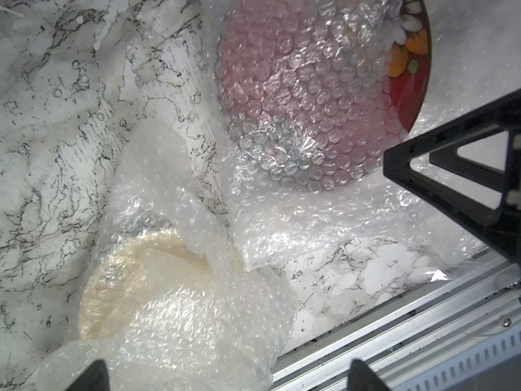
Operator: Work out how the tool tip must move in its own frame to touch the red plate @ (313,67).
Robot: Right by 6.4cm, then up by 7.2cm, then forward by 16.4cm.
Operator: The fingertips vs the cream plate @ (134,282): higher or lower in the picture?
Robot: Lower.
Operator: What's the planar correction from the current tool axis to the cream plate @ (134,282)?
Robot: Left by 6.6cm, then down by 6.6cm.
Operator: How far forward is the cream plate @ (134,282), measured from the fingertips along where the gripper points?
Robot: 11.7cm.
